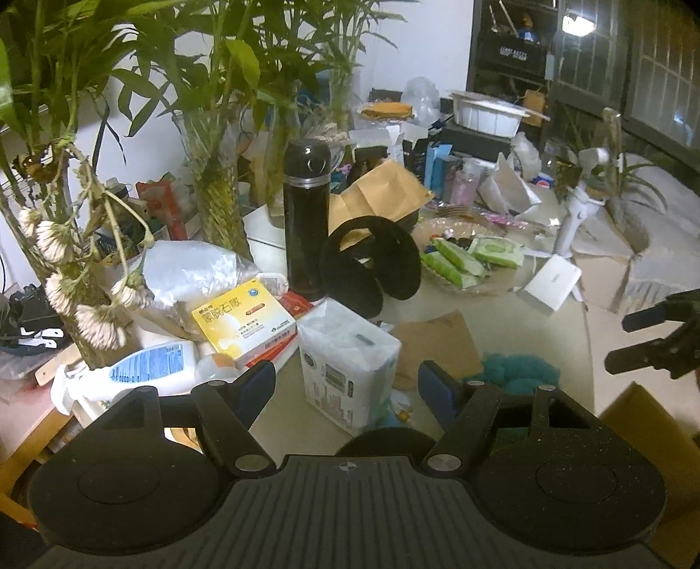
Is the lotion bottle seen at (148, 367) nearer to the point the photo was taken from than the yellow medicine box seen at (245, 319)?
Yes.
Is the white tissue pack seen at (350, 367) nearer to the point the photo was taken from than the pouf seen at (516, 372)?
Yes.
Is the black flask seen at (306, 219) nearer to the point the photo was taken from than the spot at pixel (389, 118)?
Yes.
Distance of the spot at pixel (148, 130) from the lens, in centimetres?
69.6
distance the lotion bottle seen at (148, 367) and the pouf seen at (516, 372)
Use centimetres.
39.9
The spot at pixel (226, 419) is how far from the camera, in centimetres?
7.4
